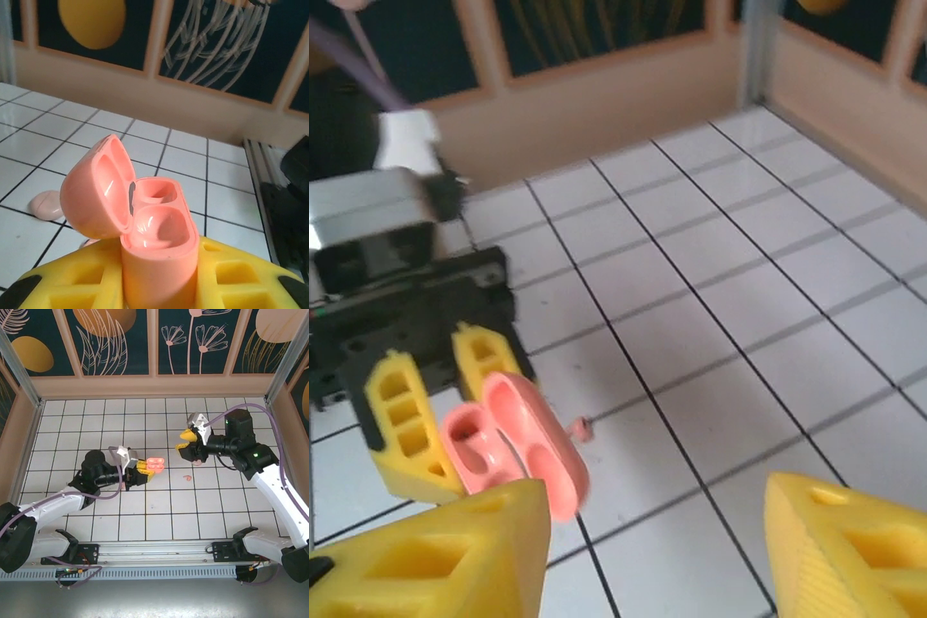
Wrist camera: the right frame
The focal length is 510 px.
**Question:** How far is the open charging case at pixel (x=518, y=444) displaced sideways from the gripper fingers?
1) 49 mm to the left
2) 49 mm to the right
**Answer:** 1

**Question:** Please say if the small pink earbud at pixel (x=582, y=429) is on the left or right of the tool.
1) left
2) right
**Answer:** 1

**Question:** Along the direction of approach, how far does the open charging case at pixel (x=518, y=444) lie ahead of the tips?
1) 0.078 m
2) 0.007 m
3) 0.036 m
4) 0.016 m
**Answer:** 1

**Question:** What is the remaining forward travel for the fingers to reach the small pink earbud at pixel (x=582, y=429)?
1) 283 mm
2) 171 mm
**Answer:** 1

